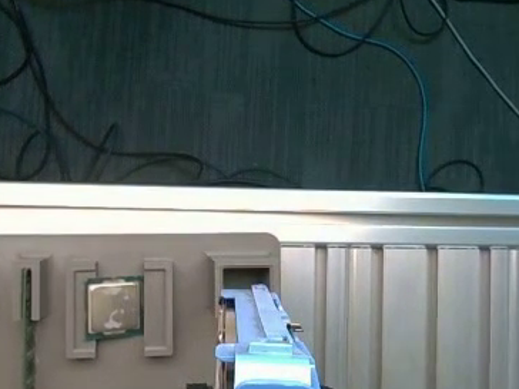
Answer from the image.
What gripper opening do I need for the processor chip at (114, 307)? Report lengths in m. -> ~0.034 m
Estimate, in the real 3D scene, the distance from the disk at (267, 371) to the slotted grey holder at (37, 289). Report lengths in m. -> ~0.236 m
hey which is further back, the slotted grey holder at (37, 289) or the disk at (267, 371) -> the slotted grey holder
